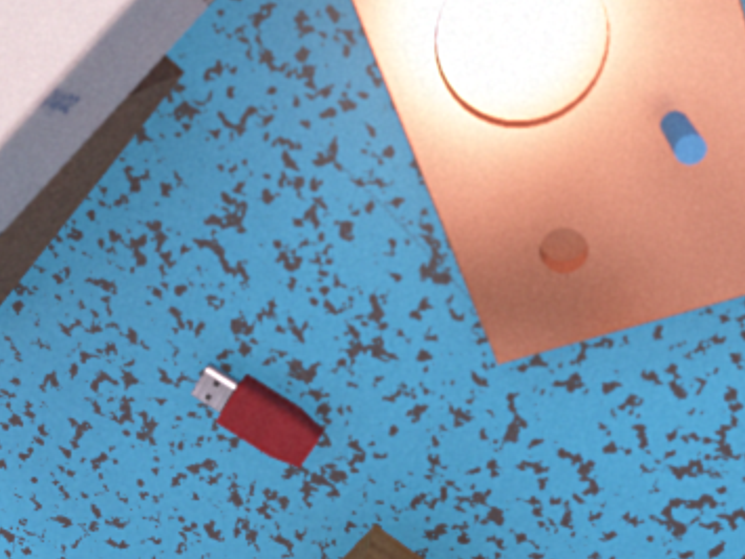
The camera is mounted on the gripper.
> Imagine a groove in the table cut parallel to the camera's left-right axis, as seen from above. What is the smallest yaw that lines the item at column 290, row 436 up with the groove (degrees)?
31°
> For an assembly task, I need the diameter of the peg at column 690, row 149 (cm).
0.4 cm
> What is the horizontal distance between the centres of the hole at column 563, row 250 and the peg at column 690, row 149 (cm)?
2.5 cm
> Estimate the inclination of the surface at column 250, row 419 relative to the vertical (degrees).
90°
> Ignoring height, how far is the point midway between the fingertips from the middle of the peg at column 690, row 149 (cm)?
8.4 cm
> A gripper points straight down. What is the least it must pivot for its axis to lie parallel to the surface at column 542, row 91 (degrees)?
90°
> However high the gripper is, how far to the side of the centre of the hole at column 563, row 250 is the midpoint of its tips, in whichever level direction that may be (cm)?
5.8 cm
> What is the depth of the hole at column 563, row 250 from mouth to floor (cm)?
0.6 cm
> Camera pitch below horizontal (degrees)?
66°
